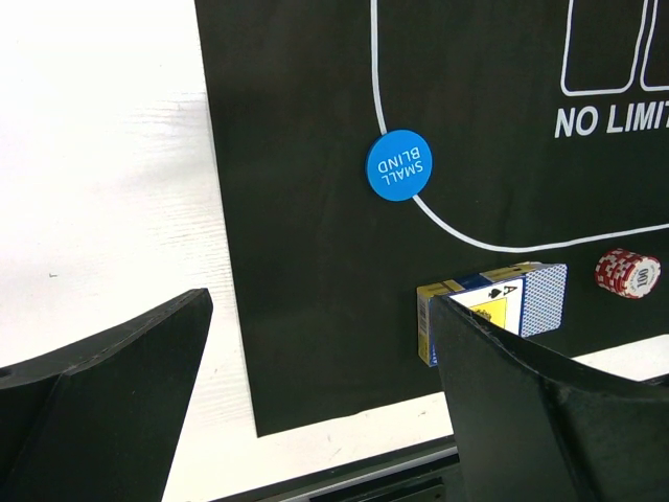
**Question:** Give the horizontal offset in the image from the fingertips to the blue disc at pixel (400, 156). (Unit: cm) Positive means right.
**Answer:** 5.1

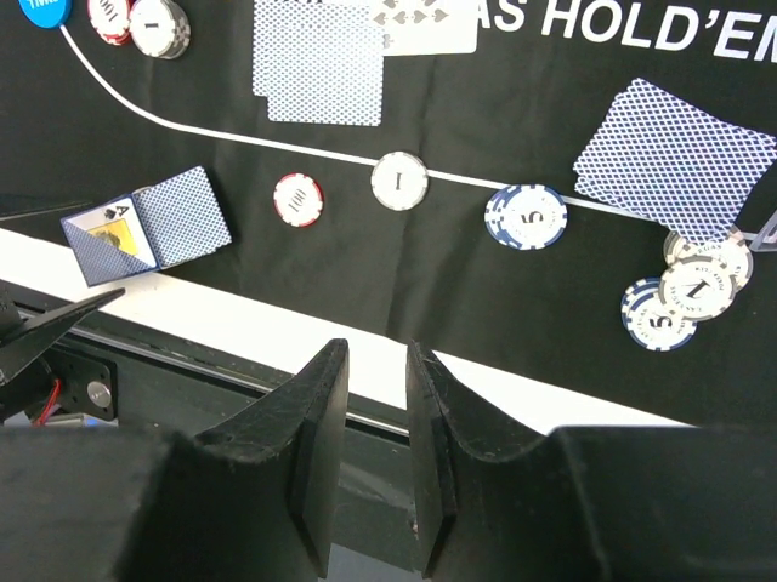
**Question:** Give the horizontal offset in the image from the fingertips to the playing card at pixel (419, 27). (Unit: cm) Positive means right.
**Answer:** 2.4

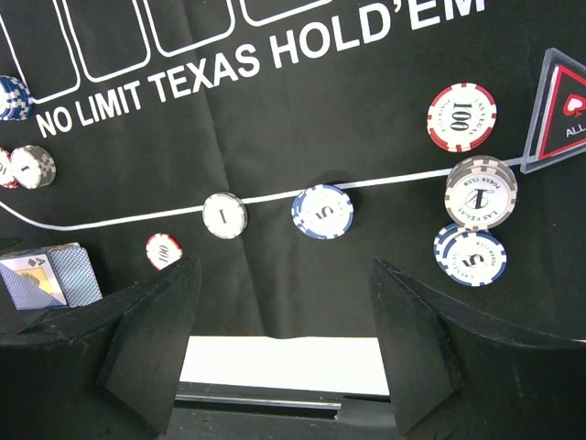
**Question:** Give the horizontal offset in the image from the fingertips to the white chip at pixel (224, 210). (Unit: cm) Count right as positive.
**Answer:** -5.2

